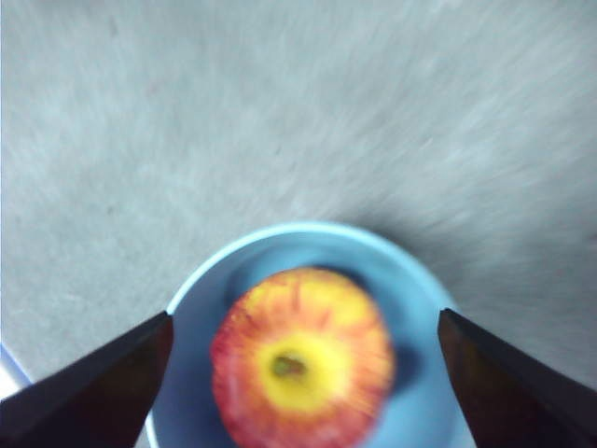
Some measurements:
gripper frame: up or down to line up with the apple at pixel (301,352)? down
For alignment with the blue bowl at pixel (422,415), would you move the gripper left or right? right
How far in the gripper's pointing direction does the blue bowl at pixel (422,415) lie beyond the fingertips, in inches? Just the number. 1.2
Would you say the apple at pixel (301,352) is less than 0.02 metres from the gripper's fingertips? Nope.
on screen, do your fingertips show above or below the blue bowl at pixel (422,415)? Above.
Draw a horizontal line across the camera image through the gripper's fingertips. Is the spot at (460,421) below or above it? Below.
